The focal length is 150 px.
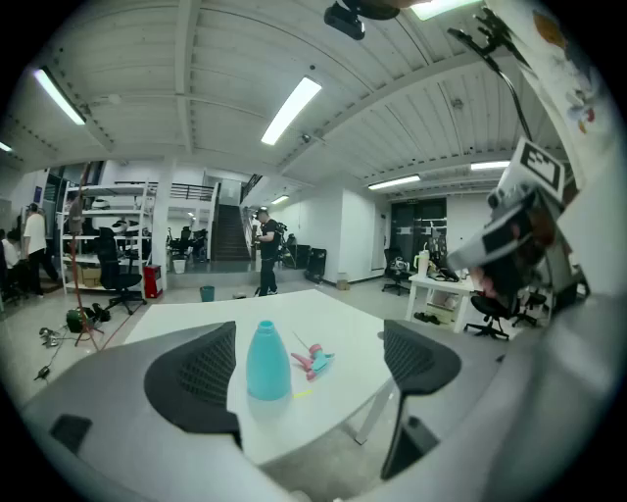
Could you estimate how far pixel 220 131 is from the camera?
2.064 m

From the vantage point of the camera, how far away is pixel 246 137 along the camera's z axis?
2.340m

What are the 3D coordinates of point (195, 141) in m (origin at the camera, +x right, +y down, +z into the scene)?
(-2.442, -2.299, 2.189)

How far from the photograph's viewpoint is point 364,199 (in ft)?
13.575

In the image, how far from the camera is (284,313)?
0.581 m

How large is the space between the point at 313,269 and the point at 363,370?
4.056 metres

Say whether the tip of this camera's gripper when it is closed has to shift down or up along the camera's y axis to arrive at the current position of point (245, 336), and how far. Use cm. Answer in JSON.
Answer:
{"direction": "down", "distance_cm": 20.8}

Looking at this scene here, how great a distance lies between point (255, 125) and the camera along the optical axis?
6.590 feet

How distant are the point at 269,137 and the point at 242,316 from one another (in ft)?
8.034

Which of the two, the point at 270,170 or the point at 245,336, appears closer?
the point at 245,336

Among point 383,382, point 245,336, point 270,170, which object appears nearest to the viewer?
point 383,382

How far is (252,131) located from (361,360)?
335.1 cm

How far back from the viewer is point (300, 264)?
467.8cm

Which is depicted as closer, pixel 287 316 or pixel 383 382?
pixel 383 382

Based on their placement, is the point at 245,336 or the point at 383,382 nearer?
the point at 383,382

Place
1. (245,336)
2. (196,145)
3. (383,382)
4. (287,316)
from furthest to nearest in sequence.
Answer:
1. (196,145)
2. (287,316)
3. (245,336)
4. (383,382)

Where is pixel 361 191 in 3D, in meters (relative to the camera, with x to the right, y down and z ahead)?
(1.464, -1.760, 4.072)

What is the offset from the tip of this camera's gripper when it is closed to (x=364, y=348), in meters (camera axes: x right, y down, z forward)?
(0.149, 0.236, 0.272)

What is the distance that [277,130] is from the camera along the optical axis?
5.698 ft

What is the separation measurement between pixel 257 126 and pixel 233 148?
0.975 meters

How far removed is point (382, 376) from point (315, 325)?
28.2 cm

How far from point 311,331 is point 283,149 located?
345.1 centimetres

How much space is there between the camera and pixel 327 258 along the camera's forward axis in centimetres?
411.2

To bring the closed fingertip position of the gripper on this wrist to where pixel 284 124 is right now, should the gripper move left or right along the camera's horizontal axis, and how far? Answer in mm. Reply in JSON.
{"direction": "left", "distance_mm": 374}

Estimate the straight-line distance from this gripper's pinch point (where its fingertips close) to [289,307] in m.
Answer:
0.580

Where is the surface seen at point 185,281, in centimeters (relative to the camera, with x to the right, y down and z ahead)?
(-282.0, 68.2, 268.3)

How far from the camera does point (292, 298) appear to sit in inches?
29.25
